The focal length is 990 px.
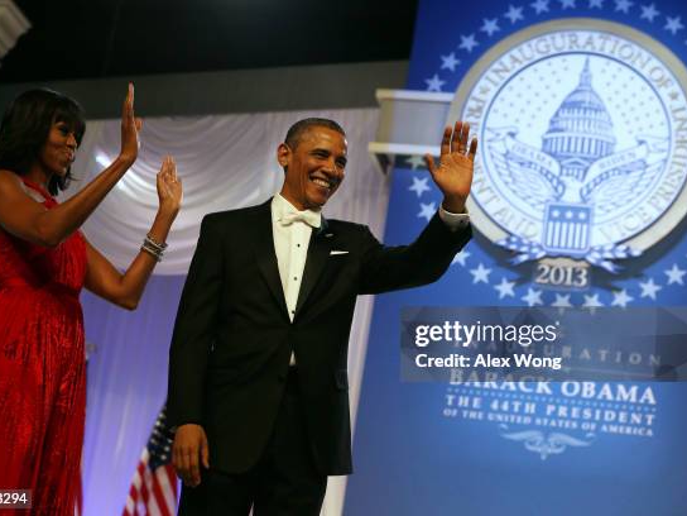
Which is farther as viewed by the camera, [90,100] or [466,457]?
[90,100]

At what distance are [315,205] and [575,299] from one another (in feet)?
8.21

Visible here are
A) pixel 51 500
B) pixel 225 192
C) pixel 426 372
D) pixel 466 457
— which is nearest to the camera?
pixel 51 500

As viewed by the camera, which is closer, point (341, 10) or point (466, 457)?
point (466, 457)

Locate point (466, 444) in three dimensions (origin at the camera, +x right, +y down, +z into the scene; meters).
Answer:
(0.57, 0.87, 4.59)

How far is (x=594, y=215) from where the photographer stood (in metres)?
4.71

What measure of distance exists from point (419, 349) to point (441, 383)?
1921mm

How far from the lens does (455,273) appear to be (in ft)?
16.0

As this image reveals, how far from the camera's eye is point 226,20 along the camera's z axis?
21.7 ft

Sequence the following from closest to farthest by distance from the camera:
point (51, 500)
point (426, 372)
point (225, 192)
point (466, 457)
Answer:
point (51, 500) → point (426, 372) → point (466, 457) → point (225, 192)

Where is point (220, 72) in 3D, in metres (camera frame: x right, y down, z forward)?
(-0.88, -1.33, 7.08)

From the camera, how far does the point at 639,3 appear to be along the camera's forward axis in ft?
16.5

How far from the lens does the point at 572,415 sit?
449cm

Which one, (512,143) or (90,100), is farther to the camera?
(90,100)

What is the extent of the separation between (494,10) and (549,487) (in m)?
2.50

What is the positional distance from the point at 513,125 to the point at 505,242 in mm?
612

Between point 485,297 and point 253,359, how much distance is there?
2.74 m

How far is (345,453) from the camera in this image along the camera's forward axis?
224 centimetres

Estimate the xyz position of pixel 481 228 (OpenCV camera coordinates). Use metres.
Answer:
(0.68, -0.15, 4.85)

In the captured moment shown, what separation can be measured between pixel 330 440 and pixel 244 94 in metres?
5.01

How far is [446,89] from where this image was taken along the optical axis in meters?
5.23

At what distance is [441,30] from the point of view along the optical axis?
5363 mm

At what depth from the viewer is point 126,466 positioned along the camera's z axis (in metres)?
6.82
